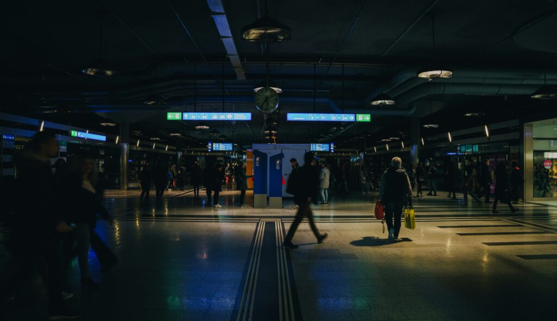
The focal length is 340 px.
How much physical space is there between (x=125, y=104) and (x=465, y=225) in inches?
579

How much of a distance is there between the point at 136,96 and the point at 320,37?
28.9 feet

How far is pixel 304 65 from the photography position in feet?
41.4

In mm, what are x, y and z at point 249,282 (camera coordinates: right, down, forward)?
(-380, 1613, 4535)

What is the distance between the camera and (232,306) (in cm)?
373

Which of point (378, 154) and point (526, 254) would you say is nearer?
point (526, 254)

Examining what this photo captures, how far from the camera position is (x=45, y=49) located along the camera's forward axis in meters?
11.5

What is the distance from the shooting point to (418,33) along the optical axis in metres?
9.91

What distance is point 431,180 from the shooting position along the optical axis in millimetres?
18547

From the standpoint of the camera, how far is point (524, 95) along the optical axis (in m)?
15.5

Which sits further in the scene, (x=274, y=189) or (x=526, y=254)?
(x=274, y=189)

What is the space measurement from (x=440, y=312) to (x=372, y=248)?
2.81m

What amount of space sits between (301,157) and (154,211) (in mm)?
6837

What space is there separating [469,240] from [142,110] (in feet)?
49.7

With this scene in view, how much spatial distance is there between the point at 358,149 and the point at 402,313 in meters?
38.2

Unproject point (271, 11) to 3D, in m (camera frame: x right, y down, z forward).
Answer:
(-0.17, -3.73, 8.58)

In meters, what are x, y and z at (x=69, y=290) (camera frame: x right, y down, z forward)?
(-2.46, 1.53, 4.02)

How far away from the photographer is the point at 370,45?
10.9 meters

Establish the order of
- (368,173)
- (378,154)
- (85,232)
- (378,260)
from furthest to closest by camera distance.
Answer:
(378,154) > (368,173) > (378,260) > (85,232)

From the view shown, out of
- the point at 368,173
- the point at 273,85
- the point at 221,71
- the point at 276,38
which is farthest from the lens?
the point at 368,173

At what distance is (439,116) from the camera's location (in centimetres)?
2217

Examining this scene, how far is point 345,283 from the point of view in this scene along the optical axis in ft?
14.8

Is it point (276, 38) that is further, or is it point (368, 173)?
point (368, 173)
